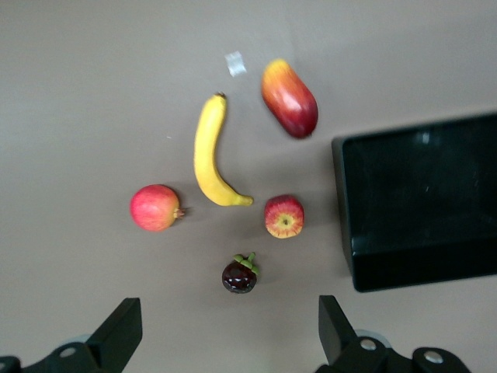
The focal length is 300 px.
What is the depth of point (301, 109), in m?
0.434
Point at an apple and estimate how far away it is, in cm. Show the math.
Position in the image: (283, 210)
Opposite edges: (265, 216), (304, 216)
Apparent size = 304 - 265 = 39 px
Actual size ≈ 6.1 cm
Distance = focal length · actual size / apparent size = 300 · 6.1 / 39 = 46.9 cm
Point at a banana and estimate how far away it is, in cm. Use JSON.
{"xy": [216, 189], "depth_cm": 49.6}
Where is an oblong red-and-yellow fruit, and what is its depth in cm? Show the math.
Position in the image: (287, 96)
Opposite edges: (265, 68), (312, 130)
Apparent size = √((312 - 265)² + (130 - 68)²) = 78 px
Actual size ≈ 11.6 cm
Distance = focal length · actual size / apparent size = 300 · 11.6 / 78 = 44.6 cm
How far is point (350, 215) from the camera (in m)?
0.529
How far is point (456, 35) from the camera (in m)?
0.449
